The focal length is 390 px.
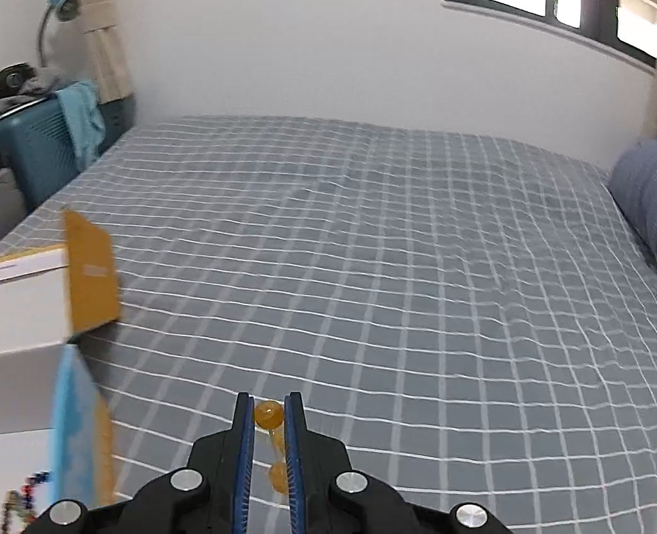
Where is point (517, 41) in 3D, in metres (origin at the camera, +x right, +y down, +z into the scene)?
(0.549, -0.637, 0.862)

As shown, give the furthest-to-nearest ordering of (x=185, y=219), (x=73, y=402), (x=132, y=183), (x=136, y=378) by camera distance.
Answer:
(x=132, y=183) → (x=185, y=219) → (x=136, y=378) → (x=73, y=402)

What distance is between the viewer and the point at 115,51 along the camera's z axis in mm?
947

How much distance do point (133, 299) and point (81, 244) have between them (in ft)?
0.66

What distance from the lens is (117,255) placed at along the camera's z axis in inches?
24.11

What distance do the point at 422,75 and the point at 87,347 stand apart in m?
1.03

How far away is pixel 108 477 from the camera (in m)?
0.27

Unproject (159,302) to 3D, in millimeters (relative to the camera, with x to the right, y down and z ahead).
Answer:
(-238, 47, 513)

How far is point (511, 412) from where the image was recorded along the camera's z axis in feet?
1.25

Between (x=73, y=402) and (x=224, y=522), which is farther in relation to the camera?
(x=73, y=402)

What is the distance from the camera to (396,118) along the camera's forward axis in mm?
1058

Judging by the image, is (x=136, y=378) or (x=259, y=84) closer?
(x=136, y=378)

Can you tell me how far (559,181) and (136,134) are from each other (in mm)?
1221

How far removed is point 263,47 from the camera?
3.264 ft

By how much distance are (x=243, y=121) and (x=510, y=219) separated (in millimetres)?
769

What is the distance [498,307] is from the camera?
0.54 m

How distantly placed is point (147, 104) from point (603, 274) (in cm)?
136.4

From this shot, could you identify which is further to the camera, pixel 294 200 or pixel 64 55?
pixel 64 55

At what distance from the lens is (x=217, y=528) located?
0.06 metres

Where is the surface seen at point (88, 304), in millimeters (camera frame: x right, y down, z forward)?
(-239, 33, 334)

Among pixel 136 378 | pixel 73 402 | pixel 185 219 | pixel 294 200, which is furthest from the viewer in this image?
pixel 294 200

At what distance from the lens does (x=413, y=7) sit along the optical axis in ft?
2.87

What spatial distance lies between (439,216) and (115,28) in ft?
3.65
